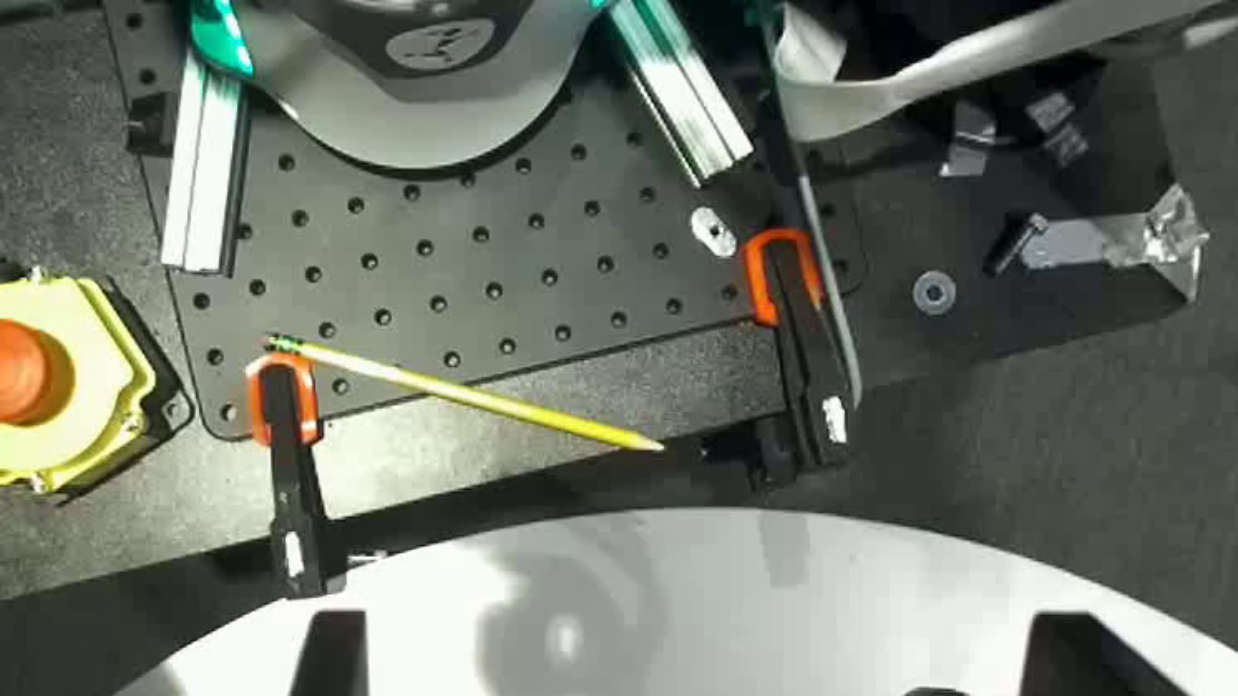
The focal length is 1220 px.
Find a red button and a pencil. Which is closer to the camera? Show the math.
Red button: at (25, 381), depth ≈ 45.8 cm
Pencil: at (480, 399), depth ≈ 53.5 cm
Depths: 45.8 < 53.5
Answer: red button
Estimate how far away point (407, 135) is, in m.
0.51
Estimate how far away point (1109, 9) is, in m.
0.42
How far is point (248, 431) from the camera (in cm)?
54.7
